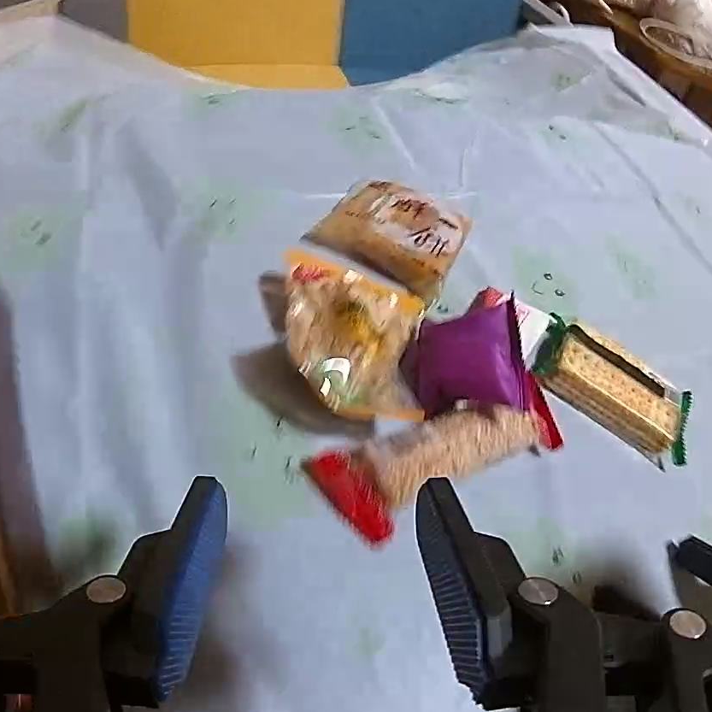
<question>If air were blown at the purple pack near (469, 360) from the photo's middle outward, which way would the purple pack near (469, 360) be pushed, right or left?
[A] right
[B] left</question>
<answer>A</answer>
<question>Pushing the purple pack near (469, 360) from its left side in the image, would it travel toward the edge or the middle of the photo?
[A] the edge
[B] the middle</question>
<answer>A</answer>
